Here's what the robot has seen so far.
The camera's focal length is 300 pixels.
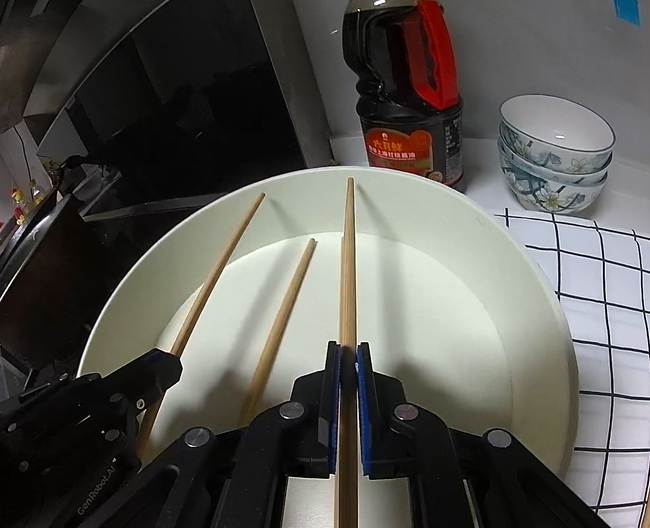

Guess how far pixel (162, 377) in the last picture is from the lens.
around 131 millimeters
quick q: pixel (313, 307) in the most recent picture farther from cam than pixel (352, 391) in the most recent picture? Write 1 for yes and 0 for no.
1
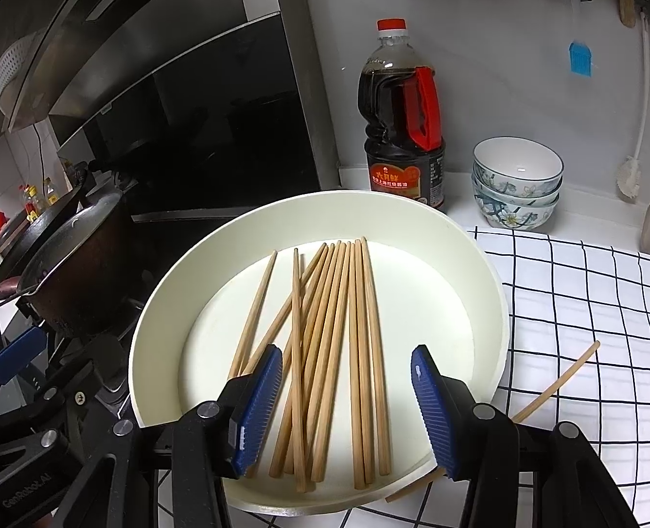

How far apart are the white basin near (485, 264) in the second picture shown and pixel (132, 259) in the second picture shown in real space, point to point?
around 354 millimeters
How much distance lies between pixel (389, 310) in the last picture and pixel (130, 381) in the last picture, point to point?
around 218 millimeters
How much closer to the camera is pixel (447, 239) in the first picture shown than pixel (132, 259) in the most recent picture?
117 millimeters
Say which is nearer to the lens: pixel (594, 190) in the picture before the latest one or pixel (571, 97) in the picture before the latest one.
pixel (594, 190) in the picture before the latest one
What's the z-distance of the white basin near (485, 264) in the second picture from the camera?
around 191 millimeters
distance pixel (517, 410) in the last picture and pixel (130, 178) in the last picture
around 787 millimeters
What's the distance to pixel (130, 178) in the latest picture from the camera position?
around 571 millimeters
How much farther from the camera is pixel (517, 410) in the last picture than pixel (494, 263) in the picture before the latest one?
29 millimeters
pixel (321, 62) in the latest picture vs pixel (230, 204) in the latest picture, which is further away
pixel (230, 204) in the latest picture
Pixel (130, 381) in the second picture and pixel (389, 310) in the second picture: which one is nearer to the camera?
pixel (130, 381) in the second picture
